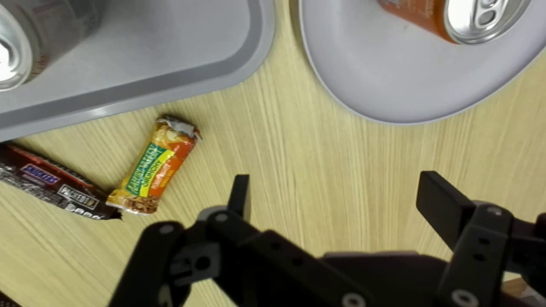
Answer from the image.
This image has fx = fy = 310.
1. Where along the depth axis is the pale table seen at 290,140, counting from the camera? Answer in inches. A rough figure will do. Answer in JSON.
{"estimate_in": 14}
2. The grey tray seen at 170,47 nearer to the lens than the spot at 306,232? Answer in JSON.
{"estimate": true}
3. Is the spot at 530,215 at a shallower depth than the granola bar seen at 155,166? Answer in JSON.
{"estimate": false}
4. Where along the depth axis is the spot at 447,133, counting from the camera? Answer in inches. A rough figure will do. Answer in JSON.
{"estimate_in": 15}
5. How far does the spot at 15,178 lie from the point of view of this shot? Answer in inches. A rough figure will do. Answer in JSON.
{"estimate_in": 11}
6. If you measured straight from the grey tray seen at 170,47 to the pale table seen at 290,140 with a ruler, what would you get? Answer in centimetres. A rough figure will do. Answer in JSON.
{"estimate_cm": 15}
